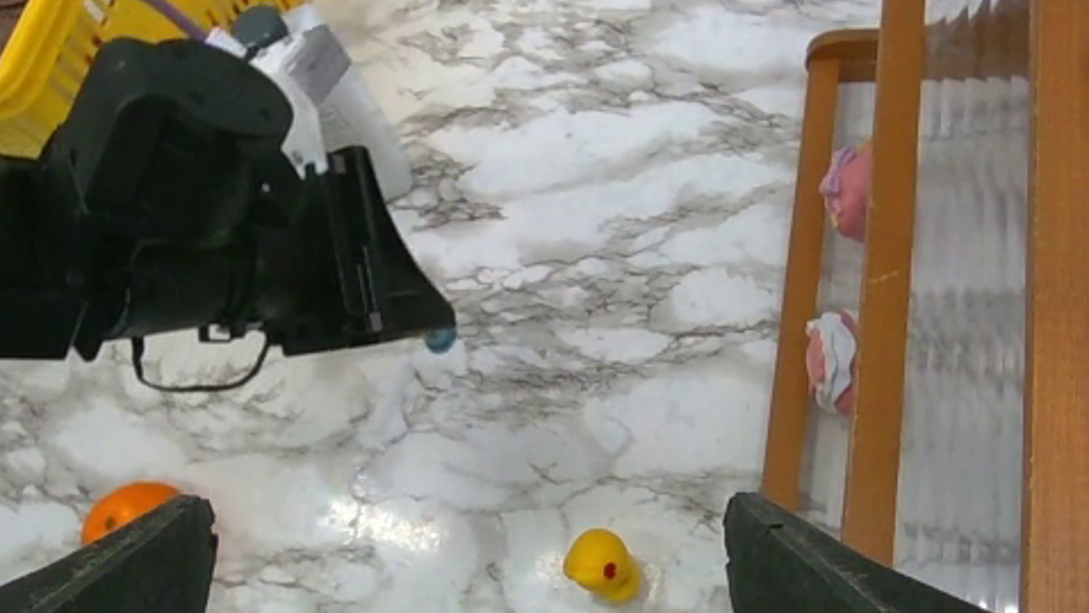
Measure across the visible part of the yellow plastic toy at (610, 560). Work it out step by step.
Actual span ≈ 3.3 cm
Edge pixels: (590, 592), (623, 542)
Apparent span = √((623 − 590)² + (592 − 542)²) = 60 px
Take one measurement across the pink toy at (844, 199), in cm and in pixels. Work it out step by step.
Actual span ≈ 4.9 cm
Edge pixels: (842, 232), (848, 148)
Apparent span = √((848 − 842)² + (232 − 148)²) = 84 px
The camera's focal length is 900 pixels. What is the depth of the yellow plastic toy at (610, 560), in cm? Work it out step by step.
Depth = focal length × actual span / apparent span = 900 × 3.3 / 60 = 49.5 cm
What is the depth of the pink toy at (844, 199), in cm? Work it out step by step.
Depth = focal length × actual span / apparent span = 900 × 4.9 / 84 = 52.5 cm
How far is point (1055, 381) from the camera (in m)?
0.233
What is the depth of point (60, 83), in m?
0.550
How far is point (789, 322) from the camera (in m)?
0.548
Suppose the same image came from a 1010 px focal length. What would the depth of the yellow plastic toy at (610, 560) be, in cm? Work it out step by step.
Depth = focal length × actual span / apparent span = 1010 × 3.3 / 60 = 55.5 cm
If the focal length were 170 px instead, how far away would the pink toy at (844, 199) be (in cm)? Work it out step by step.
Depth = focal length × actual span / apparent span = 170 × 4.9 / 84 = 9.9 cm
